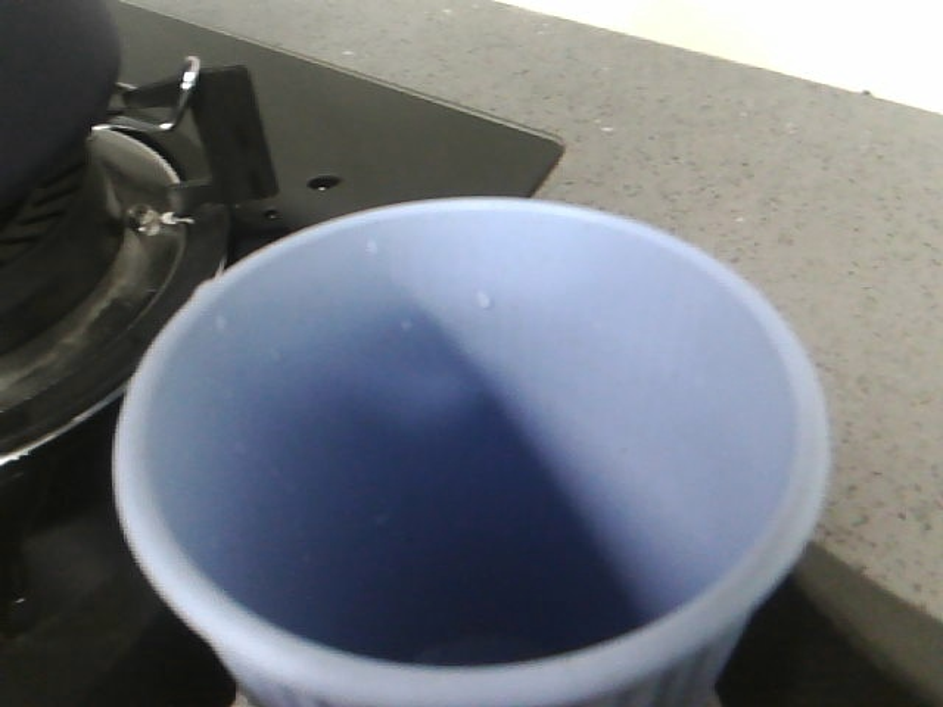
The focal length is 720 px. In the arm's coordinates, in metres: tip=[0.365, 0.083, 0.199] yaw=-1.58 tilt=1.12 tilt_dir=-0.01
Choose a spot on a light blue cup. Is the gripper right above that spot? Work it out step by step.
Light blue cup: at (460, 452)
Spot straight below the gripper: (483, 646)
Gap right in the picture ~ -0.004 m
Gap up in the picture ~ 0.020 m
Picture right, in the arm's axes = (cos(yaw), sin(yaw)) = (cos(-1.58), sin(-1.58)) = (-0.009, -1.000)
Picture up, in the arm's axes = (-sin(yaw), cos(yaw)) = (1.000, -0.009)
Move = gap right * picture right + gap up * picture up = -0.004 * (-0.009, -1.000) + 0.020 * (1.000, -0.009) = (0.020, 0.004) m
New position = tip + move = (0.365, 0.083) + (0.020, 0.004) = (0.385, 0.087) m
Distance to move = sqrt(0.020**2 + 0.004**2) = 0.02040 m
Lined up (within 0.02 m)? 0.02040 >= 0.02, so no
